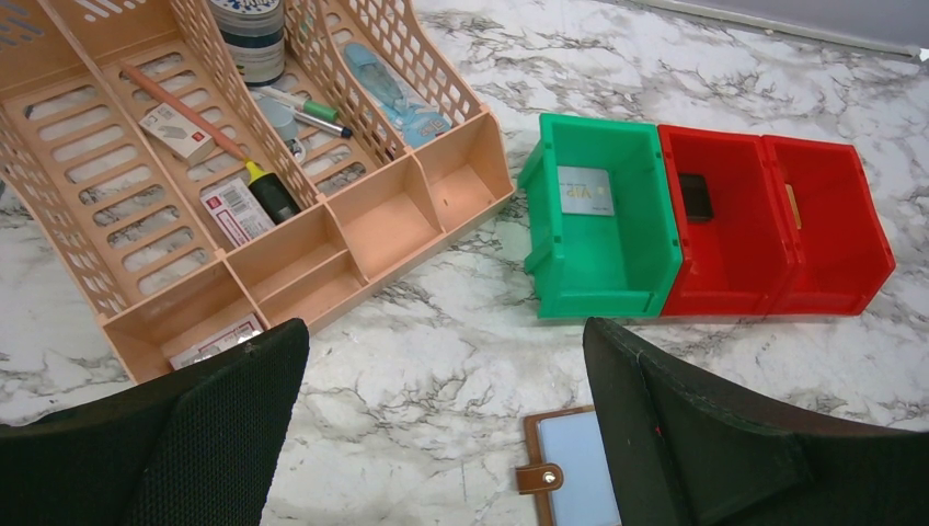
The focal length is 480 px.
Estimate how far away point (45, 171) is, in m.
0.397
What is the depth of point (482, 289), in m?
0.451
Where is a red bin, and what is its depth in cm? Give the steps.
Location: (843, 269)
Edges: (825, 143), (834, 313)
Size in the image = sqrt((834 - 825)**2 + (313 - 143)**2) = 170 px
Real size ~ 18.1 cm
Depth = focal length * real size / size in the image = 480 * 18.1 / 170 = 51.1 cm
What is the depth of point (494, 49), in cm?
54.5
